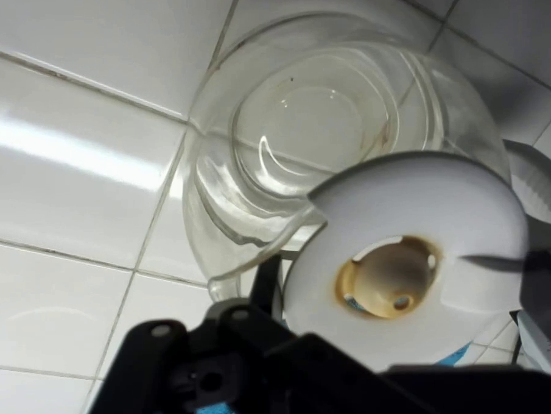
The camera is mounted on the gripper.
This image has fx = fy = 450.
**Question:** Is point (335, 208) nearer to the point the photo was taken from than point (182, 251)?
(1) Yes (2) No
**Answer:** (1) Yes

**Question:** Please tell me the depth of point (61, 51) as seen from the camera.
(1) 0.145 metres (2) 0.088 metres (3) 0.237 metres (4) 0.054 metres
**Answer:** (3) 0.237 metres

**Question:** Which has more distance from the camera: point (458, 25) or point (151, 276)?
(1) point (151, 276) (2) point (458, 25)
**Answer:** (1) point (151, 276)

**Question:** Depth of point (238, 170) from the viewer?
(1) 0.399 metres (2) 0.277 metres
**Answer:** (2) 0.277 metres

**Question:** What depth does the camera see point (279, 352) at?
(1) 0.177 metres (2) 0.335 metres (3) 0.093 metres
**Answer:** (3) 0.093 metres

